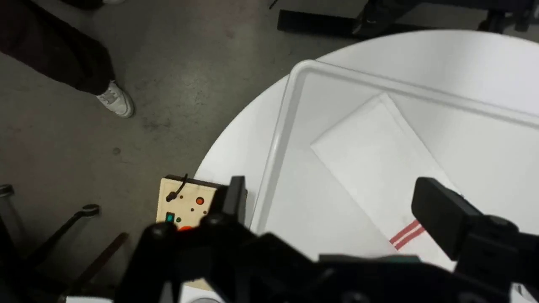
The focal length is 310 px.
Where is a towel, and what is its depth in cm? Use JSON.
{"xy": [371, 150], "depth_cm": 52.7}
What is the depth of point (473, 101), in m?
0.486
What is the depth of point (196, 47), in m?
1.229
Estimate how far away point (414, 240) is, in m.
0.542
